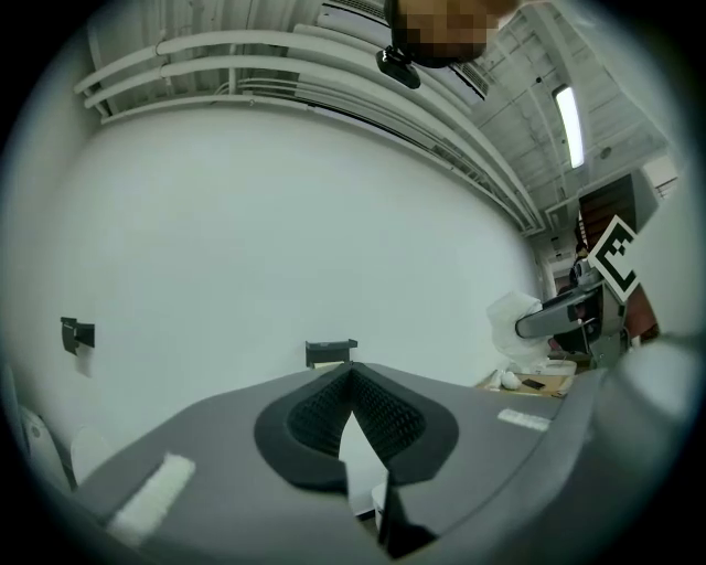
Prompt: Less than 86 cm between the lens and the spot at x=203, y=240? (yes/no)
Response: yes

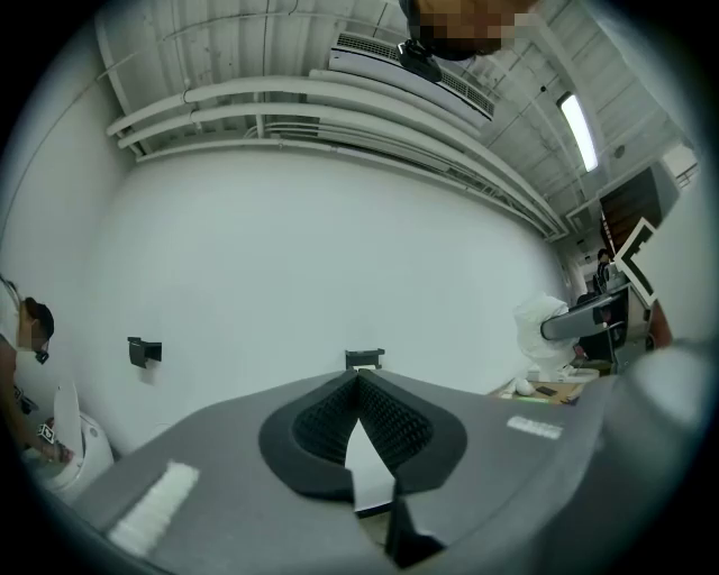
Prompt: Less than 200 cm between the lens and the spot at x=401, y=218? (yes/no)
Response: yes

